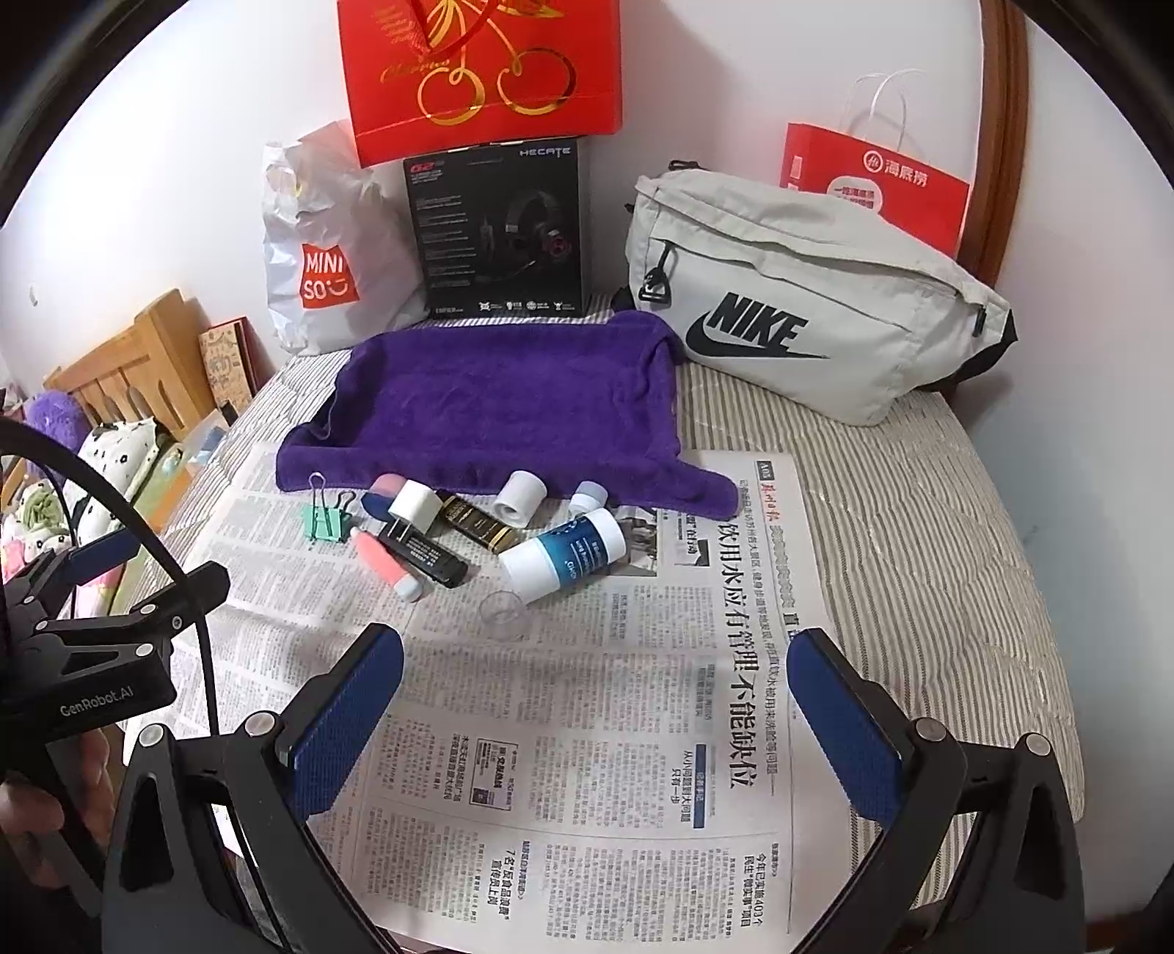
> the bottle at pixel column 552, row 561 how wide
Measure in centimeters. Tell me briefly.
About 3 centimeters across.
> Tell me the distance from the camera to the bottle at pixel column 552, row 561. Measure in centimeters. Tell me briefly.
Roughly 27 centimeters from the viewpoint.
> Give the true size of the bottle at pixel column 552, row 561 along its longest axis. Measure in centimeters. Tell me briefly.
Probably 8 centimeters.
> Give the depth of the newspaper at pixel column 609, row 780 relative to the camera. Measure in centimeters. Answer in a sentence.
It's roughly 21 centimeters from the lens.
